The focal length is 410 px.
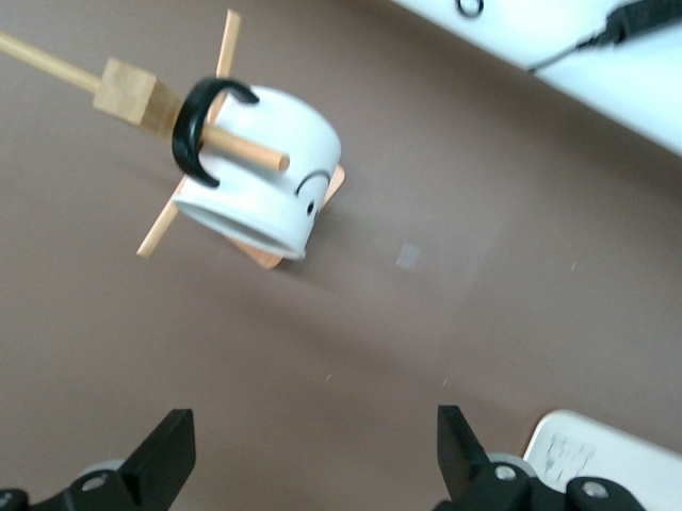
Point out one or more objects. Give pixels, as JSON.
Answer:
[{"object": "cup", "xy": [266, 170]}]

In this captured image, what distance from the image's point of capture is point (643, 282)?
21.35 inches

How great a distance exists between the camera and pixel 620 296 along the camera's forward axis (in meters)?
0.543

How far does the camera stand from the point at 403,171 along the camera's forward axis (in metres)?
0.540

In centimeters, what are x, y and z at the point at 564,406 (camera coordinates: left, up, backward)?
(-29.3, -19.5, -54.6)

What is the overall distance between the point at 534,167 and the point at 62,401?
0.701m

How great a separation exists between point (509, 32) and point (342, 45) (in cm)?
22.3

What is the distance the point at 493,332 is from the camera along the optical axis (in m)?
0.544

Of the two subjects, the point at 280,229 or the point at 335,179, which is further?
the point at 335,179

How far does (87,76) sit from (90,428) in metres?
0.505

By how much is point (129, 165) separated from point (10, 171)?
0.520ft

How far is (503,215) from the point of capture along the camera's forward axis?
541 millimetres

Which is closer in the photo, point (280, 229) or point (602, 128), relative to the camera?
point (280, 229)

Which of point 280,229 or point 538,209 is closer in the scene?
point 280,229

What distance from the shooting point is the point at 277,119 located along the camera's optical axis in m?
0.255

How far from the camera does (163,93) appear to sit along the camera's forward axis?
212 mm

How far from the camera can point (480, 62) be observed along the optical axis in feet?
1.760

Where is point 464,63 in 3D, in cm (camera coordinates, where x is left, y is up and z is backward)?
(-15.7, 25.8, -53.7)
